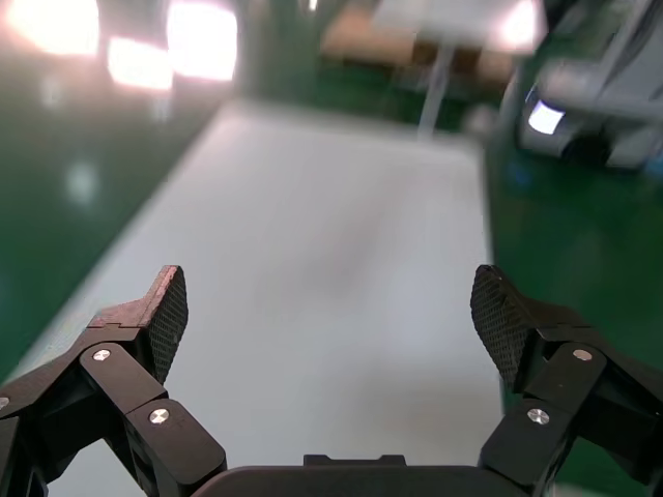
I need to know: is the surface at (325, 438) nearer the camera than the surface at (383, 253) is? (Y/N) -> Y.
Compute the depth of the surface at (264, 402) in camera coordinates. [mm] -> 487
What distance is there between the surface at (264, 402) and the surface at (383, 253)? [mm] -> 275
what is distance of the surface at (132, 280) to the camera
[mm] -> 557
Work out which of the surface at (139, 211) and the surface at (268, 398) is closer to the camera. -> surface at (268, 398)
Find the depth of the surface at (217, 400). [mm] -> 480
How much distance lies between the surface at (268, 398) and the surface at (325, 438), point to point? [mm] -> 74
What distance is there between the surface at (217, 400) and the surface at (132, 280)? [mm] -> 197
